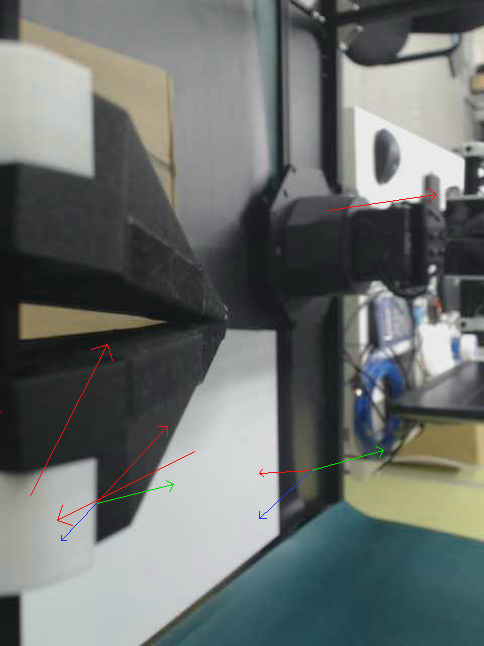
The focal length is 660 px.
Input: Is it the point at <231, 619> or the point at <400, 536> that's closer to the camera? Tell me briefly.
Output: Closer: the point at <231, 619>
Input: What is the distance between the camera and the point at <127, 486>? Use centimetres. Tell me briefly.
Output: 8.7 centimeters, roughly.
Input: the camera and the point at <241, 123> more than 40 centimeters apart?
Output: Yes.
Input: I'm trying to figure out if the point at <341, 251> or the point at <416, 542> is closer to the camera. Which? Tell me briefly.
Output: Looks like the point at <341, 251>.
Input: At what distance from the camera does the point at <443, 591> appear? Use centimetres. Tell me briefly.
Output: It's about 72.0 centimeters away.
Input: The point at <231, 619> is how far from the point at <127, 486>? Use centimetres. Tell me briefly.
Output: Best guess: 65.5 centimeters.
